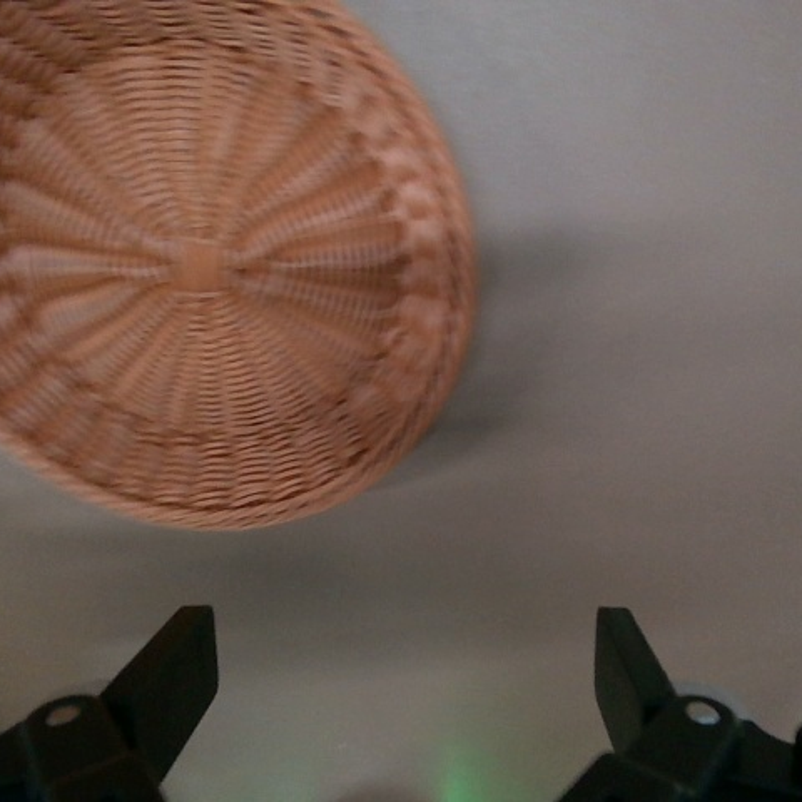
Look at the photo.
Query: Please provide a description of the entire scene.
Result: A round, orange-brown wicker basket, with no objects inside it, occupies the upper left of the view and is partly cut off by the frame. It rests on a plain grey surface marked by soft shadows and a faint green glow near the bottom edge. Two black gripper fingers extend into view from the lower corners.
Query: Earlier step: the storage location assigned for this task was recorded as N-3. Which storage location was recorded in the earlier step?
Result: N-3
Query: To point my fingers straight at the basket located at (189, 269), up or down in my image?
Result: up
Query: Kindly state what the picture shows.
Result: The picture shows an empty round wicker basket on a grey surface, viewed from above with two dark gripper fingers at the lower edge.
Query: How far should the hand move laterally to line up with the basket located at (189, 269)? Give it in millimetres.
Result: 136 millimeters to the left
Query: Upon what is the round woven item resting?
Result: On a plain grey surface.
